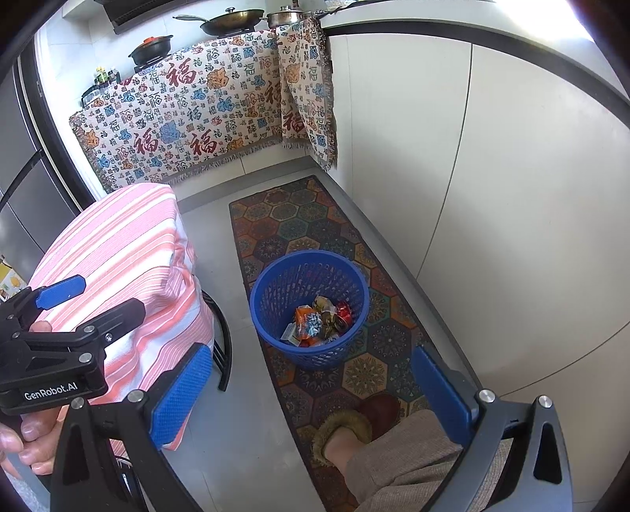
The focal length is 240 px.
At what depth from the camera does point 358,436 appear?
1.357 feet

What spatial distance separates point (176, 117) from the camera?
0.754 metres

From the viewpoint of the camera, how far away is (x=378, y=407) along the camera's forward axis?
1.653 feet

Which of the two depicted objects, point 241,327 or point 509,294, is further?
point 241,327

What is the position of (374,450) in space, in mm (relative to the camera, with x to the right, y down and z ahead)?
(83, 237, 252)

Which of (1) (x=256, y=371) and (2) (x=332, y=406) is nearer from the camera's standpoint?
(2) (x=332, y=406)

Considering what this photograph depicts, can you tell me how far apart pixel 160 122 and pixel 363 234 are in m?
0.984

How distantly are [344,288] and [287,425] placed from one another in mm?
389

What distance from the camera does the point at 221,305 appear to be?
31.70 inches

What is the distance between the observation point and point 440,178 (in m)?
0.432

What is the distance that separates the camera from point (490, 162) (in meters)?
0.296

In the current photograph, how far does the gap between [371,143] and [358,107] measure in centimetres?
12.1

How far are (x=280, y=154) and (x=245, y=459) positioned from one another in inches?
49.87

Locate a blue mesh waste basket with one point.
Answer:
(309,272)

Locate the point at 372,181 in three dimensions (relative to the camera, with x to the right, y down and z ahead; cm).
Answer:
(18.7, -27.9, 70.8)

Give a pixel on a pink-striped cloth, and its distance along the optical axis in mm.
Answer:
[118,256], 346 mm

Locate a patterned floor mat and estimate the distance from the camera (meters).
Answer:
[291,221], 1.031 meters

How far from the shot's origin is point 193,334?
1.386ft

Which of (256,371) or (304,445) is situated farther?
(256,371)

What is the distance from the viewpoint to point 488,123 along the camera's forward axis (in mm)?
258
